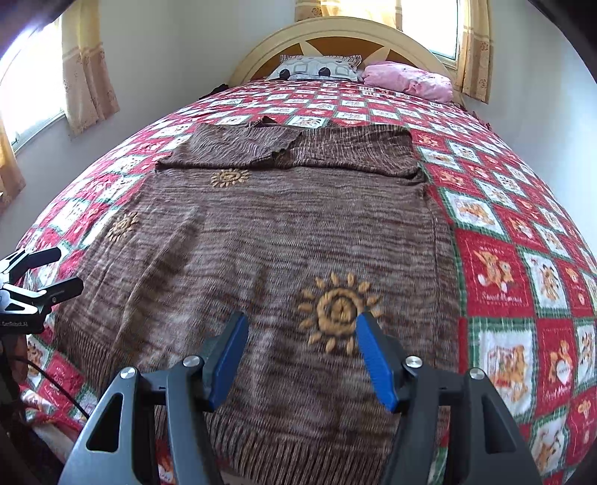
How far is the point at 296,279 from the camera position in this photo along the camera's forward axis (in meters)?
0.158

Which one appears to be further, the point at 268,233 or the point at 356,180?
the point at 356,180

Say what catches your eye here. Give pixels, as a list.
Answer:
- blown-out windows (429,22)

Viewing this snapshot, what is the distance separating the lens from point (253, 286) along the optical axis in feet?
0.514

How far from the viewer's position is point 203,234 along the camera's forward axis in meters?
0.200

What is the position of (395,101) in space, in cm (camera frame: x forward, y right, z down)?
(70.1, 37.8, -61.8)

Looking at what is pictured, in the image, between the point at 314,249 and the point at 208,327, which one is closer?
the point at 208,327

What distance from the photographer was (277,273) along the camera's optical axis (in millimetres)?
164

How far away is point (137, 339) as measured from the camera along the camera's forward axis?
13.0 centimetres

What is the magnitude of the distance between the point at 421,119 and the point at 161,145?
28.56 inches

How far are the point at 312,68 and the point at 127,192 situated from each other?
4.580ft

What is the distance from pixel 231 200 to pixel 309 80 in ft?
4.421

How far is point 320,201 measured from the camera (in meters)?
0.215

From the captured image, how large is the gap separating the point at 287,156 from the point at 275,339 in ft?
0.842

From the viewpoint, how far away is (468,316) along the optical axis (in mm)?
131

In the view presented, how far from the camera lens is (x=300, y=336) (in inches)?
5.24

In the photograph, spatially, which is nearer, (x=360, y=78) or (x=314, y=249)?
(x=314, y=249)

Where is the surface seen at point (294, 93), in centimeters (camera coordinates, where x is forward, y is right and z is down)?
(72.2, -2.2, -62.9)
